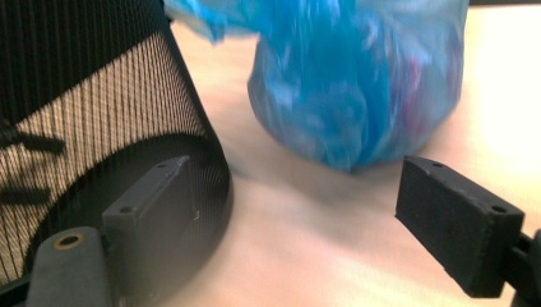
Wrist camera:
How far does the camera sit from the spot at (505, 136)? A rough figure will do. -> 23 cm
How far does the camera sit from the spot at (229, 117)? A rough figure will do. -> 34 cm
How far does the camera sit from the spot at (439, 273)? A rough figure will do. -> 17 cm
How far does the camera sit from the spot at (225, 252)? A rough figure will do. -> 22 cm
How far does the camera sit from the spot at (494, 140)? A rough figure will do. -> 23 cm
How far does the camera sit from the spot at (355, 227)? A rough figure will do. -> 21 cm
